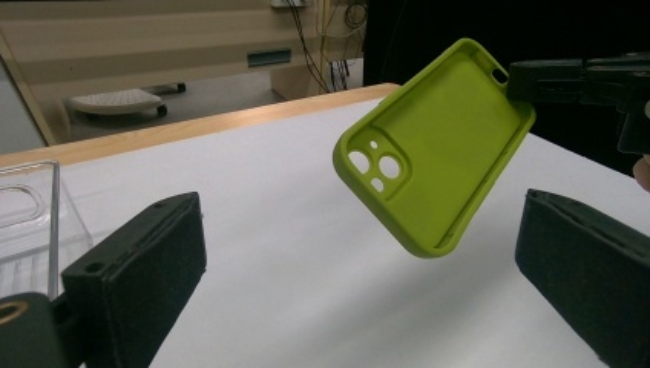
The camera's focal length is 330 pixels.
> For this image, determine the depth of pixel (528, 103). Answer in inches.
9.0 inches.
> Figure out whether pixel (577, 226) or the case at (430, 144) is nearer the camera.
Pixel (577, 226).
> distance camera pixel (327, 163)
Answer in inches.
15.4 inches.
> What's the distance to pixel (633, 322) from the camera position in inches?
2.4 inches.
